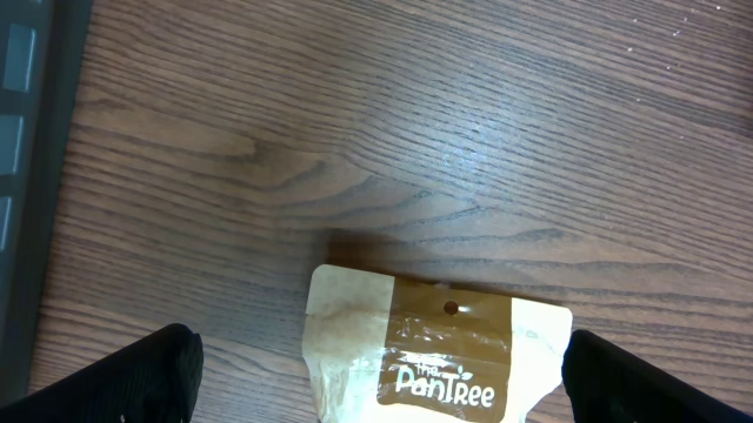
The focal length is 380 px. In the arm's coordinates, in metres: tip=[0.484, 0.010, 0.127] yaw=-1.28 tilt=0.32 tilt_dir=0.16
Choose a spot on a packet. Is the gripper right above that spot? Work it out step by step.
Packet: at (425, 353)
Going straight down, the gripper lands at: (367, 238)
Gap right in the image ≈ 0.029 m
Gap up in the image ≈ -0.052 m
Image right, in the arm's axes = (cos(yaw), sin(yaw)) = (cos(-1.28), sin(-1.28)) = (0.287, -0.958)
Image up, in the arm's axes = (-sin(yaw), cos(yaw)) = (0.958, 0.287)
Move = gap right × image right + gap up × image up = 0.029 × (0.287, -0.958) + (-0.052) × (0.958, 0.287) = (-0.041, -0.043) m
Target = tip + move = (0.484, 0.010) + (-0.041, -0.043) = (0.443, -0.033) m
Length of the move = √((-0.041)² + (-0.043)²) = 0.059 m
Lined up (within 0.02 m)? 0.059 ≥ 0.02, so no
